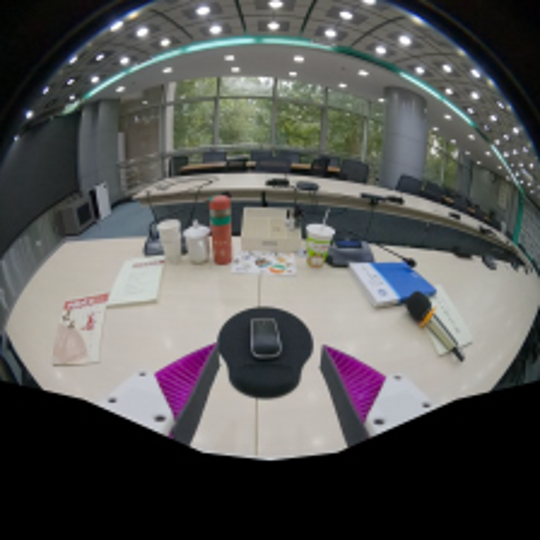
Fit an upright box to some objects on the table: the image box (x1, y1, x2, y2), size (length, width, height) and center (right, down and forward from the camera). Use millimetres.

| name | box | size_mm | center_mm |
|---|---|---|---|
| black mouse pad | [217, 309, 313, 398] | [218, 200, 15] | [-2, 167, 432] |

